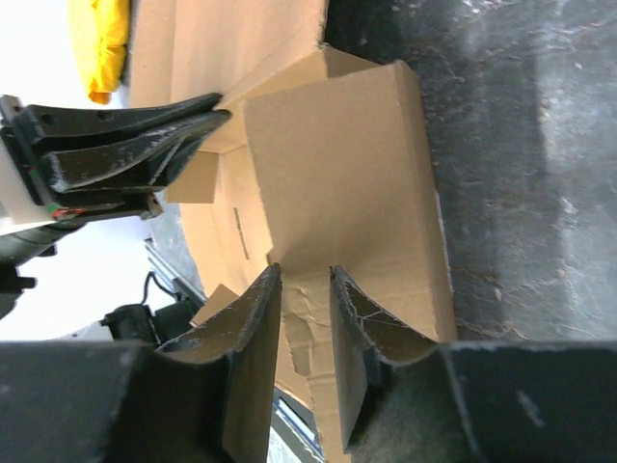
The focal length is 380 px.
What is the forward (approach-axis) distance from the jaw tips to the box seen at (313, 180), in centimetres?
2.9
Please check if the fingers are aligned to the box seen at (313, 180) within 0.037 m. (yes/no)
Yes.
